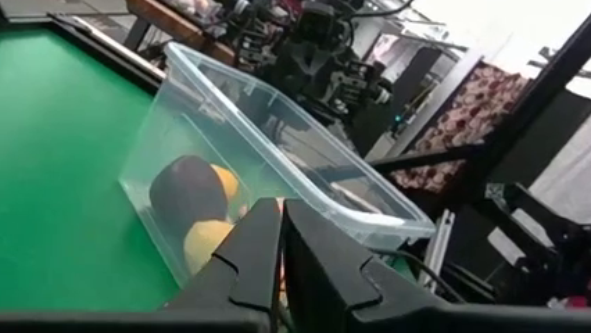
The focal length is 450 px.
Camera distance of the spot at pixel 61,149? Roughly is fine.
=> 17 in
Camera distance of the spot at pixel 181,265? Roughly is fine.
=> 14 in
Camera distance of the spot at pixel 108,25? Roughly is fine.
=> 165 in
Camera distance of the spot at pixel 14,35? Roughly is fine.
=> 23 in
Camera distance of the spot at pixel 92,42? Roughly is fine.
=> 28 in
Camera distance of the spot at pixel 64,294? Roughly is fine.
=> 11 in
